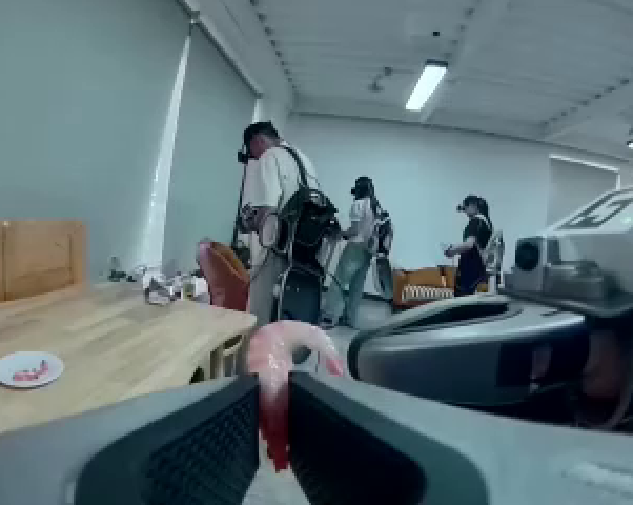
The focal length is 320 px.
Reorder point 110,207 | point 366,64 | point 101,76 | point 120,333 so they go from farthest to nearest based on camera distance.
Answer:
point 366,64
point 110,207
point 101,76
point 120,333

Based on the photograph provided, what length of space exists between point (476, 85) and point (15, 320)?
4.505m

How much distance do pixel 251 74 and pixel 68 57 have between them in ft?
8.045

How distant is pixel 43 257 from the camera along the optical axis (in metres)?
0.962

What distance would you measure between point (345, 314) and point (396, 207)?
200.6cm

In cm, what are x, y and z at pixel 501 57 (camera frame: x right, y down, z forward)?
(193.3, -191.4, 268.1)

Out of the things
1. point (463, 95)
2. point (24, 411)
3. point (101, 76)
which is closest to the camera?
point (24, 411)

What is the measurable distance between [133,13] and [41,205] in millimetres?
1261

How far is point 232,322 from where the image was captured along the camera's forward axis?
107.8cm

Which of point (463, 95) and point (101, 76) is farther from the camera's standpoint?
point (463, 95)

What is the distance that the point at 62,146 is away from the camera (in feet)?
3.834

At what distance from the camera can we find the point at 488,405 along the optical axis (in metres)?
0.129

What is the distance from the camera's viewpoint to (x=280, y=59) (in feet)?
11.208

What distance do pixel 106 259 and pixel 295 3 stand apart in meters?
2.553

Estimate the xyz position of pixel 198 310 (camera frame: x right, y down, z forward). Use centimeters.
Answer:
(-43.8, 22.4, 113.7)

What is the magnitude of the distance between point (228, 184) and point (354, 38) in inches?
81.05

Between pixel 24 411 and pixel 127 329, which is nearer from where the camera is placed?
pixel 24 411

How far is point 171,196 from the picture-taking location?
2.278m

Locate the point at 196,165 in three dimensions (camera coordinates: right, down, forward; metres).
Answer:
(-1.049, -0.764, 2.585)

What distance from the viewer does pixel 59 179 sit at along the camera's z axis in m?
1.203

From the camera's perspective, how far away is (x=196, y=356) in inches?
31.00

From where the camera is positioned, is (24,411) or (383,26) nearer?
(24,411)

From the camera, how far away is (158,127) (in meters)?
1.946
